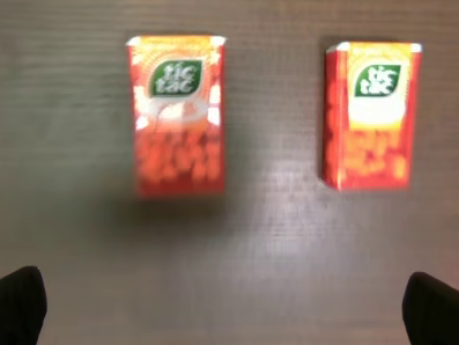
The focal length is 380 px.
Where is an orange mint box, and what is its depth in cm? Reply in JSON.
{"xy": [176, 61], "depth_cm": 15.3}
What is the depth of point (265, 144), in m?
0.174
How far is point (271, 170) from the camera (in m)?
0.176
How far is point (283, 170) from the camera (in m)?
0.177
